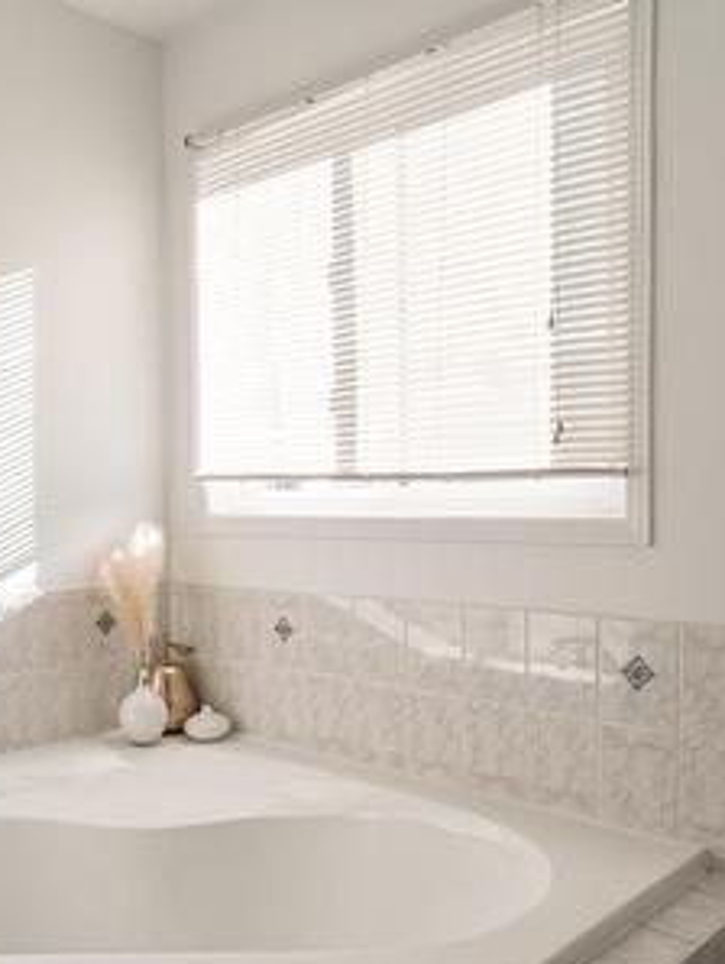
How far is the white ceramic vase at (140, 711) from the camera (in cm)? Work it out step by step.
Opposite edges: (143, 685), (143, 745)
Actual size ≈ 15.6 cm
Size in pixels = 745 − 685 = 60 px
Focal length ≈ 1000 px
Distance = focal length × actual size / size in pixels = 1000 × 15.6 / 60 = 260.0 cm
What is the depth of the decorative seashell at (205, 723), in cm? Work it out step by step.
Opposite edges: (183, 724), (233, 724)
Actual size ≈ 13.1 cm
Size in pixels = 233 − 183 = 50 px
Distance = focal length × actual size / size in pixels = 1000 × 13.1 / 50 = 262.0 cm
